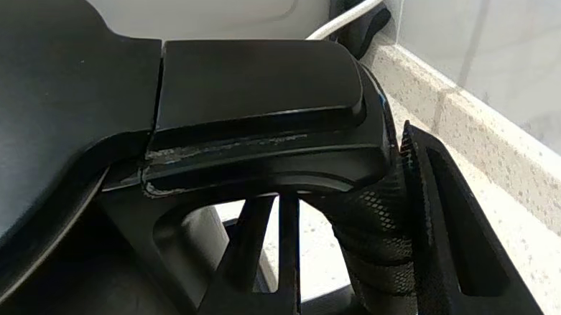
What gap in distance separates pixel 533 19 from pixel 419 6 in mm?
123

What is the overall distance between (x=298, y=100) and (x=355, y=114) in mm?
11

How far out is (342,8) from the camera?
0.47 metres

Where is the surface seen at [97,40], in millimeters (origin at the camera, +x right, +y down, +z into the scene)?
(-36, -23, 94)

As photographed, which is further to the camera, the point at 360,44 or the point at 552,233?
the point at 360,44

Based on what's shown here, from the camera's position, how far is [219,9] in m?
0.42

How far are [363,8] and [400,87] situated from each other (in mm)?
130

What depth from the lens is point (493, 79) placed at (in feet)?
1.17

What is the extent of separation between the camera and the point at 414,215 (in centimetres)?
10.4

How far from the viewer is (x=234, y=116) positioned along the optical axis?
7.9cm

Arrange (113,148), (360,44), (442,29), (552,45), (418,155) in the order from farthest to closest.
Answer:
1. (360,44)
2. (442,29)
3. (552,45)
4. (418,155)
5. (113,148)

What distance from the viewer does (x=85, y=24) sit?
0.320 feet

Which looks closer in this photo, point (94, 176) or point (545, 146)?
point (94, 176)

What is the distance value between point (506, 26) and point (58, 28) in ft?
1.06

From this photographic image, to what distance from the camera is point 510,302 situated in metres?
0.07

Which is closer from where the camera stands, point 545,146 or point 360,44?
point 545,146

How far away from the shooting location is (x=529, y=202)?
1.097 ft

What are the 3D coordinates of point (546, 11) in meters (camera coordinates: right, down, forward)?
(0.178, -0.098, 0.296)

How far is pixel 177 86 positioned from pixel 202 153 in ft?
0.05

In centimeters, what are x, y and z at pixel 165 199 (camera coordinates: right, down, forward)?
(-2.0, 0.8, 8.4)

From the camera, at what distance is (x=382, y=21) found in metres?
0.46

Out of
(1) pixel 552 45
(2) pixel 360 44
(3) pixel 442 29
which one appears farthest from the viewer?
(2) pixel 360 44

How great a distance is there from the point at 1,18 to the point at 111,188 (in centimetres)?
4.5
